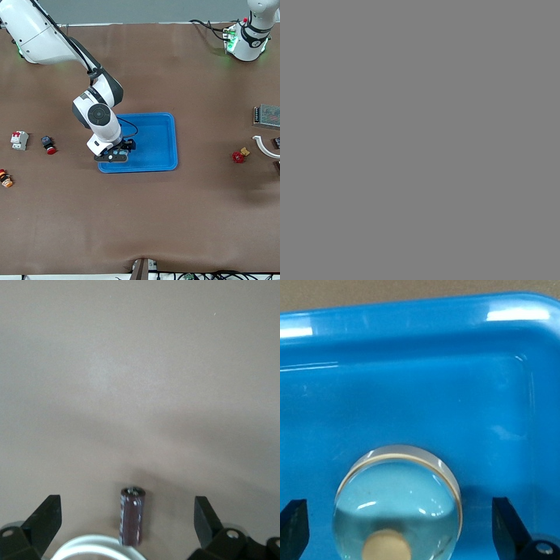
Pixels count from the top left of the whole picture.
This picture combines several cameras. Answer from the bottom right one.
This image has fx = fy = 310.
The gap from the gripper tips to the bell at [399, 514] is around 3.6cm.
